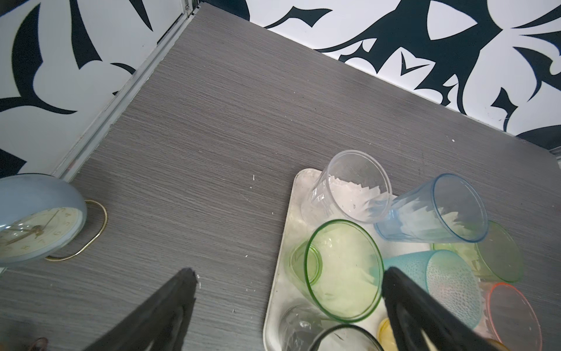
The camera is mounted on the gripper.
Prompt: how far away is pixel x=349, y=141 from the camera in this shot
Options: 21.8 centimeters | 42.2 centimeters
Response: 42.2 centimeters

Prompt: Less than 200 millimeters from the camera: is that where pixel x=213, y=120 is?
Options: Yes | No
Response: No

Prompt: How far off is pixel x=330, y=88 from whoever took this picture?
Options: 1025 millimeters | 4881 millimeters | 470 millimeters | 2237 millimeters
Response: 470 millimeters

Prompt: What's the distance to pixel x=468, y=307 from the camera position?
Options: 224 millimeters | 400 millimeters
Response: 224 millimeters

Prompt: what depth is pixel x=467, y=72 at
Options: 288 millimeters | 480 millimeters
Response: 480 millimeters

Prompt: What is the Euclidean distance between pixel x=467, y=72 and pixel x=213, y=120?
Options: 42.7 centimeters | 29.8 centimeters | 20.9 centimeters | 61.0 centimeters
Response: 61.0 centimeters

